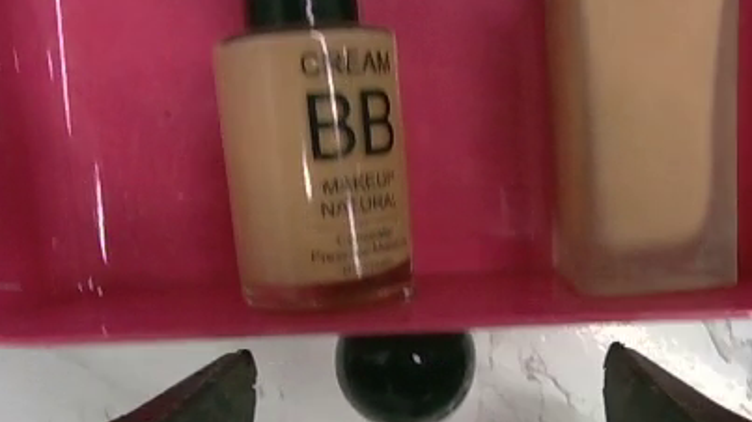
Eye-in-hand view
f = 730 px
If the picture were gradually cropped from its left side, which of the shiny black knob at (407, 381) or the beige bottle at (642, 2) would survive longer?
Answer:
The beige bottle
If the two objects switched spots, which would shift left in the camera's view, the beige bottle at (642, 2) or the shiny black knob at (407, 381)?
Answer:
The beige bottle
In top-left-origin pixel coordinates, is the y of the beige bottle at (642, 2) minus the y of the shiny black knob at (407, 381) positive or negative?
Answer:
Negative
